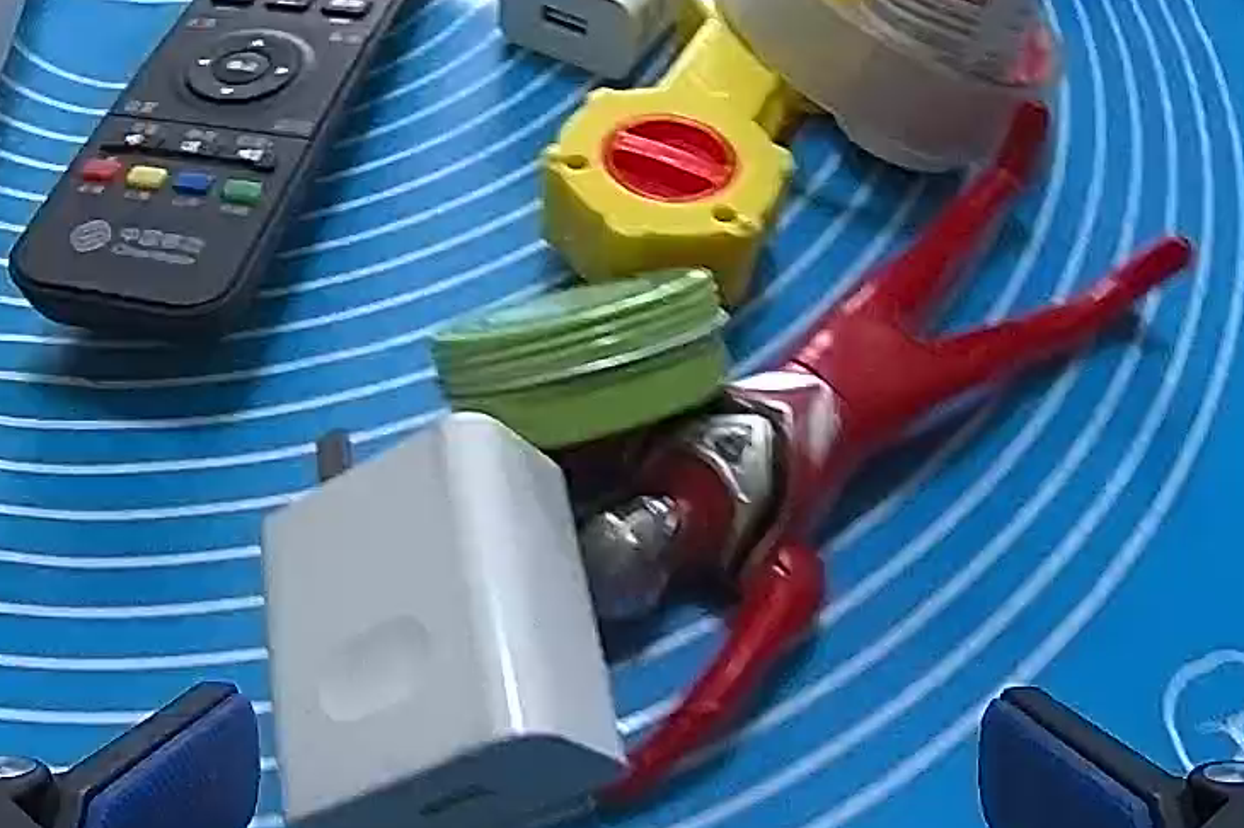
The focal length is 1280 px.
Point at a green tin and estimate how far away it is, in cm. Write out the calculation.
Position in the image: (585, 358)
Edges: (445, 398), (724, 329)
Apparent span = √((724 - 445)² + (398 - 329)²) = 287 px
True span ≈ 4.5 cm
Distance = focal length × true span / apparent span = 1280 × 4.5 / 287 = 20.1 cm
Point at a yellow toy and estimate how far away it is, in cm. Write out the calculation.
Position in the image: (670, 171)
Edges: (581, 104), (788, 183)
Apparent span = √((788 - 581)² + (183 - 104)²) = 222 px
True span ≈ 4.4 cm
Distance = focal length × true span / apparent span = 1280 × 4.4 / 222 = 25.4 cm
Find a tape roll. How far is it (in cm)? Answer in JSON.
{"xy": [866, 51], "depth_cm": 25.1}
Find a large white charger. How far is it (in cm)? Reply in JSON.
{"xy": [440, 665], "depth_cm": 16.1}
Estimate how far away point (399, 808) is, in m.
0.164
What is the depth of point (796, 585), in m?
0.202
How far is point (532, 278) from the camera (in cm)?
25.4
